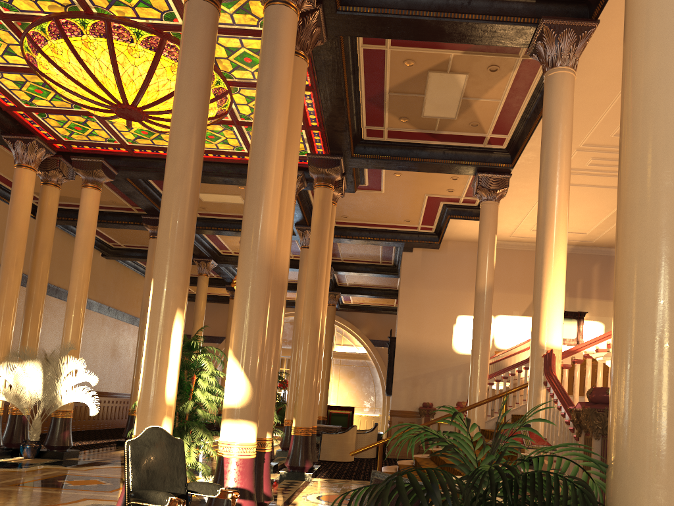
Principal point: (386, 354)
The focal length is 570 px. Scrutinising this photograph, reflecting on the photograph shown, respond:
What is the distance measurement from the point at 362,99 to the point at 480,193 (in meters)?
3.06

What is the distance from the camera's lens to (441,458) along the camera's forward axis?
881cm

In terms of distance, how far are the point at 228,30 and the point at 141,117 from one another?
220cm

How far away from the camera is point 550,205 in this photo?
650cm

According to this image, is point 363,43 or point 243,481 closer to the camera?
point 243,481

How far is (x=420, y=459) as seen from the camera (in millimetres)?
10152

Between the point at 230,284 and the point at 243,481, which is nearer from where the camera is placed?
the point at 243,481

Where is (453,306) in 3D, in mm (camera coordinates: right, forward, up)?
(2040, 16425, 1387)

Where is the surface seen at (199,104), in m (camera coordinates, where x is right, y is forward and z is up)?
(-1.87, 5.76, 2.52)

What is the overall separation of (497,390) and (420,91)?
17.5ft

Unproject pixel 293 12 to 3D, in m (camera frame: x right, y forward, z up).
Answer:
(-0.96, 5.88, 3.51)

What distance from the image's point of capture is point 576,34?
6593mm

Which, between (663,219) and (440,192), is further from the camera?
(440,192)

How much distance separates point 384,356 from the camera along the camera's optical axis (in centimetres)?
2753

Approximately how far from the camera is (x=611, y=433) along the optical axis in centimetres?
219

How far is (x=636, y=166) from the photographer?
2.21m

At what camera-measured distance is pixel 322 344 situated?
11210mm

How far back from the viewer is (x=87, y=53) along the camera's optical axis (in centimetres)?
774

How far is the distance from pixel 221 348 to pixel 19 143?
17119 mm

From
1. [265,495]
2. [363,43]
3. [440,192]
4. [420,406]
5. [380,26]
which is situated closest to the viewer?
[265,495]

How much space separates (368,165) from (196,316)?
10062mm

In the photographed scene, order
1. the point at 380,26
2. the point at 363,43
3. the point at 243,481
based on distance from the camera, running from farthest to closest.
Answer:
the point at 363,43
the point at 380,26
the point at 243,481

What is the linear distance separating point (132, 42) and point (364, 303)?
19.3 meters
